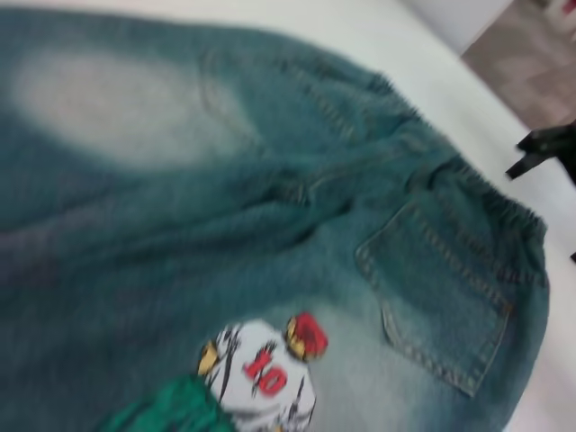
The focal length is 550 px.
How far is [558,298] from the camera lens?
508 mm

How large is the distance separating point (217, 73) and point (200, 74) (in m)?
0.018

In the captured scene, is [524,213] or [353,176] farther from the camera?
[524,213]

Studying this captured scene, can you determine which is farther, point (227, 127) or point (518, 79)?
point (518, 79)

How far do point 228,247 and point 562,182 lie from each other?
61.0cm

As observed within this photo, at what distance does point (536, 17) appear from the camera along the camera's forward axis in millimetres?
5275

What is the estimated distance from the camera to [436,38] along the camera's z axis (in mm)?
845

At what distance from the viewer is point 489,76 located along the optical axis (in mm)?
3384

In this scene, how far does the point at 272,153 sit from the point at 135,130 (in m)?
0.102

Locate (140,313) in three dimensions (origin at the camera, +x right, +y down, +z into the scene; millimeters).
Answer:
(-62, 41, 240)

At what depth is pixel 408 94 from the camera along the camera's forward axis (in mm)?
622

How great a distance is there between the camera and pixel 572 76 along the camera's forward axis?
473.5 centimetres

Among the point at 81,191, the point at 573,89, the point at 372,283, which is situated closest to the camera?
the point at 81,191

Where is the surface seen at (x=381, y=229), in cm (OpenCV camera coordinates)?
(7.3, 0.7, 40.1)

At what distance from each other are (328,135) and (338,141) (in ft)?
0.034

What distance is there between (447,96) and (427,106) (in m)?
0.079

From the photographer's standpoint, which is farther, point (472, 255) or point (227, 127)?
point (472, 255)

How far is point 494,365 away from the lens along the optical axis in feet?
1.236

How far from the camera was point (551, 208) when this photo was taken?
650 mm

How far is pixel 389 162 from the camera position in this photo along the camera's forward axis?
0.466m

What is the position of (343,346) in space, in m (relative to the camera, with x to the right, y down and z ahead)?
(0.034, 0.071, 0.308)

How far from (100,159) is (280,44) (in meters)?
0.263

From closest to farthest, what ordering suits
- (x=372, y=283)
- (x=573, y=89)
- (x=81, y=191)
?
(x=81, y=191) < (x=372, y=283) < (x=573, y=89)
